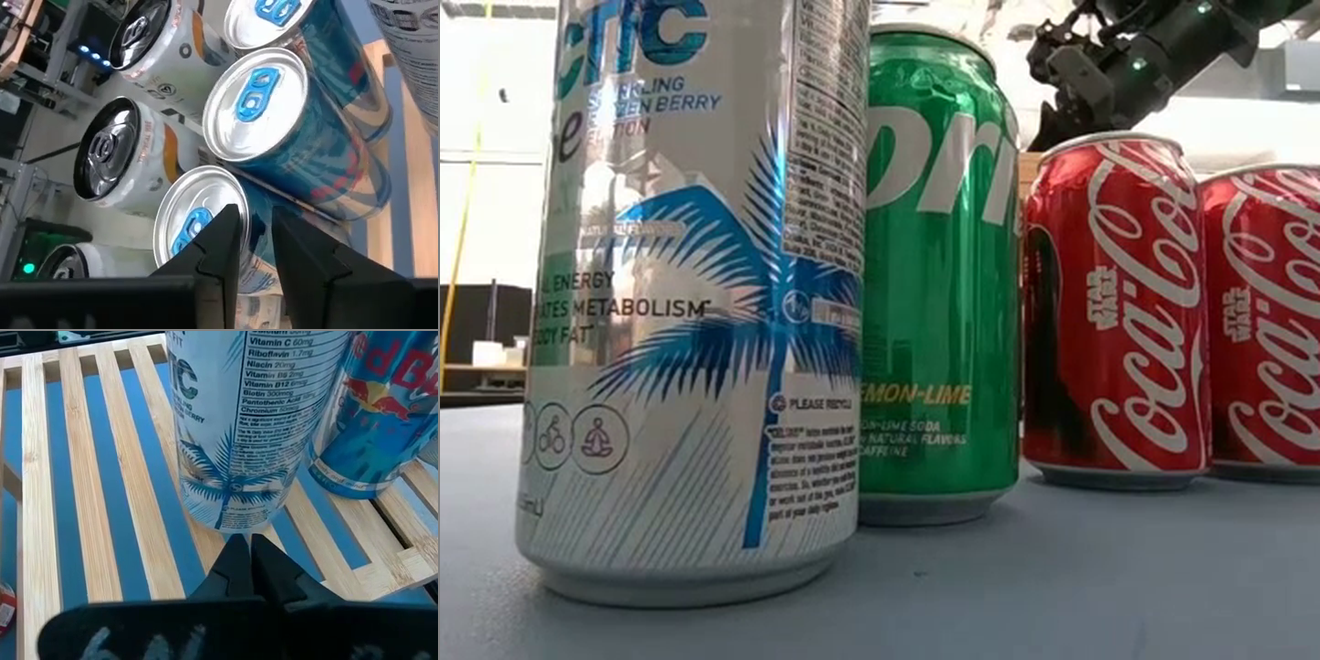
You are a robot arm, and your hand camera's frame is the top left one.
Operator: How much distance separates the camera from pixel (382, 207)? Measure in cm.
Robot: 18 centimeters
Operator: Pixel (127, 69) vs pixel (267, 260): is the first one farther from the camera? Reply YES or NO.
Robot: YES
Operator: Quick one: depth of pixel (169, 239)? Measure in cm.
Robot: 11 centimeters
Operator: Tell me how far into the scene pixel (359, 255) sits, measured from the camera. Measure in cm.
Robot: 7 centimeters
Operator: Compute the depth of pixel (282, 144) in camera coordinates. Measure in cm.
Robot: 10 centimeters
Operator: What's the distance to pixel (125, 160) from the camera position? Measure in cm.
Robot: 13 centimeters
Operator: Now find how far pixel (125, 160) is from pixel (127, 69). Measure in cm.
Robot: 5 centimeters
